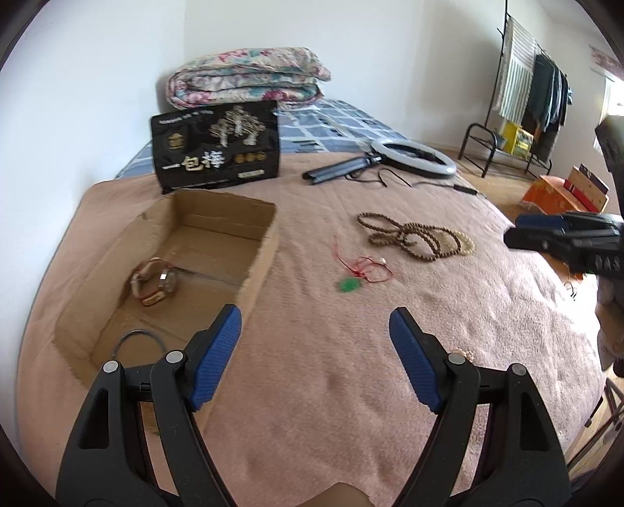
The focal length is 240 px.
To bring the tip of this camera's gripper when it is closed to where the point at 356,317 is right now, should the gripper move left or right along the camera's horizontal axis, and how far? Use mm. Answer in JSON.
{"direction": "right", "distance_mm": 45}

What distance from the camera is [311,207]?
1.248ft

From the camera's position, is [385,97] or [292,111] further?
[385,97]

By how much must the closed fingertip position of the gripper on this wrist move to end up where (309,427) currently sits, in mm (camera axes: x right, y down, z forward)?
(-2, 113, 25)

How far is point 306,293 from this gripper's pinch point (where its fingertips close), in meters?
0.129

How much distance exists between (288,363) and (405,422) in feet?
0.399

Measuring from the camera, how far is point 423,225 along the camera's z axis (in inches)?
14.08

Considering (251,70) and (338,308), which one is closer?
(338,308)

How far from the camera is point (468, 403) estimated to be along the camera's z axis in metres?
0.047

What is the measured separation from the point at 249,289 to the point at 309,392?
0.345 ft

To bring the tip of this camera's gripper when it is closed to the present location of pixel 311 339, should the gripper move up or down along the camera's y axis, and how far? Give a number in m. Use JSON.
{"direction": "down", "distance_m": 0.054}

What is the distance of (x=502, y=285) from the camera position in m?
0.281

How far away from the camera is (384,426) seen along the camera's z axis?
0.156m

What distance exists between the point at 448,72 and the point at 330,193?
74.91 inches

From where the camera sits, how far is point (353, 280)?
27.6cm

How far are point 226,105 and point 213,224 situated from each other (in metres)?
0.208

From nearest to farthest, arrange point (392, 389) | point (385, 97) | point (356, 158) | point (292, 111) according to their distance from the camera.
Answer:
point (392, 389) < point (356, 158) < point (292, 111) < point (385, 97)

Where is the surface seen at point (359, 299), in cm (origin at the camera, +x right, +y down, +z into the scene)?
(5.1, 5.8, 25.6)

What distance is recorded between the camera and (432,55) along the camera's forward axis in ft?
3.985

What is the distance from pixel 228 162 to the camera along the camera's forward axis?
388 mm

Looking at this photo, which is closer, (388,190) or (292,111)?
(388,190)

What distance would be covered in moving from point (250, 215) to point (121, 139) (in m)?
0.622

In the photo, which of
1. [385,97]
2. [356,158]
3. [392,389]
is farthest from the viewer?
[385,97]

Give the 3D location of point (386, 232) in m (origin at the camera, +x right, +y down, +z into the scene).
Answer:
(0.105, -0.020, 0.333)

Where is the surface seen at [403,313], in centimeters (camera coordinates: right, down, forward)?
(4.1, 3.0, 10.0)

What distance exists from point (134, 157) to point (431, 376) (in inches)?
34.54

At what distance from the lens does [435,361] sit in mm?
69
